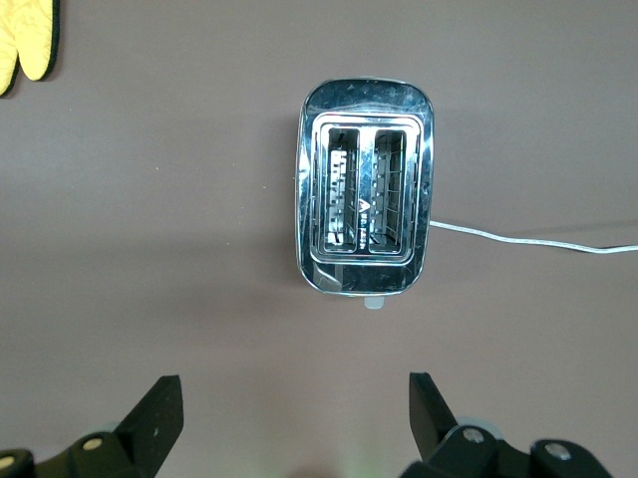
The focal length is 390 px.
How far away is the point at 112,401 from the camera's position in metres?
0.677

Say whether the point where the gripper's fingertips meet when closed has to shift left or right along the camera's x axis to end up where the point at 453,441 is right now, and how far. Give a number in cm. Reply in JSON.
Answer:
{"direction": "right", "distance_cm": 4.7}

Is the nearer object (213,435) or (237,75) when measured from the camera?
(237,75)

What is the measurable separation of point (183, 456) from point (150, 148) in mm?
545

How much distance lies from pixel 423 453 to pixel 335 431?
2.002 ft

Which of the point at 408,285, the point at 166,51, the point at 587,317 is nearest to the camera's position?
the point at 408,285

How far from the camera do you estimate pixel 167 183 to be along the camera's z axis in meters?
0.615

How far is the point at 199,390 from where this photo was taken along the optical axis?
67.4cm

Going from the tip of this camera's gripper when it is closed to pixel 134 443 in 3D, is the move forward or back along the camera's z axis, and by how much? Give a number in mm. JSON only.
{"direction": "back", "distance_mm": 50}

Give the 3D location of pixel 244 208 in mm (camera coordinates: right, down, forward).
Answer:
(-123, -52, 623)

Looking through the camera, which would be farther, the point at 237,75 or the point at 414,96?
the point at 237,75

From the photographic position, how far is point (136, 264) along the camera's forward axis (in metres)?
0.635

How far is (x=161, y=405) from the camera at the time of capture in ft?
0.432

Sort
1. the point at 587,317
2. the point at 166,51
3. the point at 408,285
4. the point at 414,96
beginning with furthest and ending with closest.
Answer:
the point at 587,317 > the point at 166,51 > the point at 408,285 > the point at 414,96

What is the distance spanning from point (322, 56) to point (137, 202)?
0.373m

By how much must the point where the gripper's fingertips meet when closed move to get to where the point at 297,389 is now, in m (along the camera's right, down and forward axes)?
(-0.031, 0.202, 0.509)

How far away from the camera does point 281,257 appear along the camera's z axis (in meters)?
0.636

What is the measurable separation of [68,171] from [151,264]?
19.5 cm

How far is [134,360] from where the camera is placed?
66.4 cm

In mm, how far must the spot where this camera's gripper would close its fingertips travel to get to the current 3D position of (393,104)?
347

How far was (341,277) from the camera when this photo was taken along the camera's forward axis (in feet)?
1.495

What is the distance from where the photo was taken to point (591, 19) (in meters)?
0.577

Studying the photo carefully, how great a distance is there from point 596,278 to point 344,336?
433 mm

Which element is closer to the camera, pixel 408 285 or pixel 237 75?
pixel 408 285

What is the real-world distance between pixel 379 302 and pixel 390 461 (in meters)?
0.374

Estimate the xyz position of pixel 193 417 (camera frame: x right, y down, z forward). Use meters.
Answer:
(-0.227, 0.316, 0.682)

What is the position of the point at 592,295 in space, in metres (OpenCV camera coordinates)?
(0.457, 0.092, 0.644)
